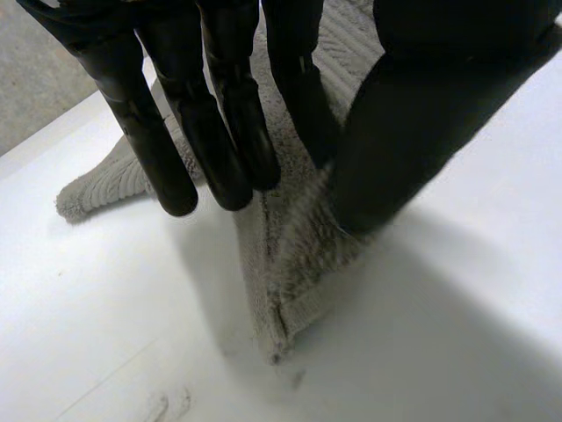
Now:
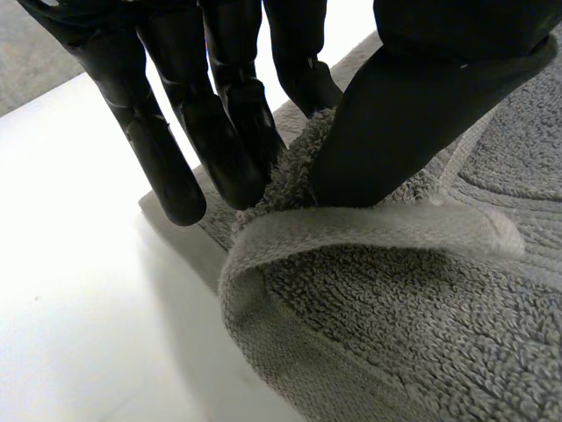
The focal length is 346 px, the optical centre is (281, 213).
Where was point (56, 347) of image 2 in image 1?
[67, 319]
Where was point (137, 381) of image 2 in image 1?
[128, 354]
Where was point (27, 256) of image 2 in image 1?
[57, 237]
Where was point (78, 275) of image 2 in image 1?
[94, 253]
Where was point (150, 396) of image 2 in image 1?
[137, 369]
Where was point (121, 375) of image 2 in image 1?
[115, 347]
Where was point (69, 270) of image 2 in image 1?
[88, 248]
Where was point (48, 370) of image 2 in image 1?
[57, 340]
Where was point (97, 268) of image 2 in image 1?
[110, 246]
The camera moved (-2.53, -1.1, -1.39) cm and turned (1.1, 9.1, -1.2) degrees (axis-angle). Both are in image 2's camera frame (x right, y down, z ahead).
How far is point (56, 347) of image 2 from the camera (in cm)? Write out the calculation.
Match in image 1: (67, 319)
Lens distortion: small
With the camera's turn undone = (67, 319) rotated by (-1.1, -9.1, 1.2) degrees = (-23, 334)
Shift in x = -23 - 56 = -79 px
Pixels from centre = -23 - 281 = -304 px
Depth = (focal length * move right - pixels from centre * move ahead) / shift = (346 * (-2.53) - (-304) * (-1.39)) / (-79) = (-875.38 - 422.56) / (-79) = -1297.94 / (-79) = 16.4 cm
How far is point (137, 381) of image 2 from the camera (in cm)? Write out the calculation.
Match in image 1: (128, 354)
Lens distortion: small
With the camera's turn undone = (128, 354) rotated by (-1.1, -9.1, 1.2) degrees = (52, 371)
Shift in x = 52 - 137 = -85 px
Pixels from centre = 52 - 281 = -229 px
Depth = (focal length * move right - pixels from centre * move ahead) / shift = (346 * (-2.53) - (-229) * (-1.39)) / (-85) = (-875.38 - 318.31) / (-85) = -1193.69 / (-85) = 14.0 cm
